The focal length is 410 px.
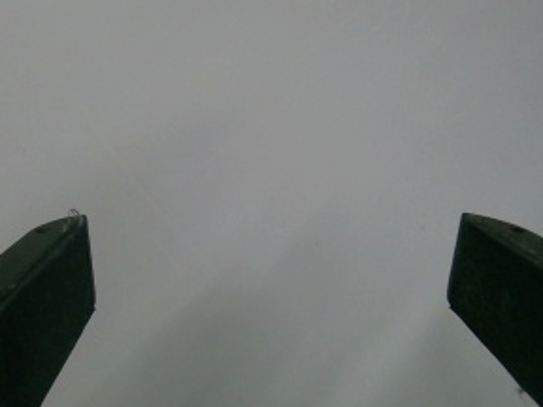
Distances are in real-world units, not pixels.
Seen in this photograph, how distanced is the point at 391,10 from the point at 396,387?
0.21 metres

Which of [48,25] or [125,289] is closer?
[125,289]

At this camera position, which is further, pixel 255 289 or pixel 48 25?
pixel 48 25

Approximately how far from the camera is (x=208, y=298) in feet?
0.47

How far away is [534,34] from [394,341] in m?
0.20

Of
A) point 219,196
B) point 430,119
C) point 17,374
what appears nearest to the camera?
point 17,374

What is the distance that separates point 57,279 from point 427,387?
0.381 ft

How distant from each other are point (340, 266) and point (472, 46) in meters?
0.15

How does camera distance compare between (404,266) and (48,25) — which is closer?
(404,266)

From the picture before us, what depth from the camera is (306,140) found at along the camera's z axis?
0.19 m

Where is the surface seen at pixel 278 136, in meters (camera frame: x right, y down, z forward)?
(0.002, -0.031, 0.189)

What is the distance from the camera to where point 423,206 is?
6.77 inches

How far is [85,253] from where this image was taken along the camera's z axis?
0.280ft

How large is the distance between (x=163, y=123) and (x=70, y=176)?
4.9 centimetres

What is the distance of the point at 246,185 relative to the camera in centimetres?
17.3

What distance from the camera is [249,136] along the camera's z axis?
188 millimetres

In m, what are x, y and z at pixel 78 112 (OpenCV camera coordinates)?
(-0.094, -0.045, 0.191)

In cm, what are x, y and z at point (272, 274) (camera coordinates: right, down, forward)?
(0.0, 2.6, 15.1)

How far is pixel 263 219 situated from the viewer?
164 mm

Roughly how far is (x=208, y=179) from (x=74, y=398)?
0.10m

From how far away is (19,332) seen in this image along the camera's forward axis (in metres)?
0.06

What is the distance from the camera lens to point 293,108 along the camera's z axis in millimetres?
199

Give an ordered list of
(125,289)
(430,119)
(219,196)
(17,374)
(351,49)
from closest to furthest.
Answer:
(17,374), (125,289), (219,196), (430,119), (351,49)
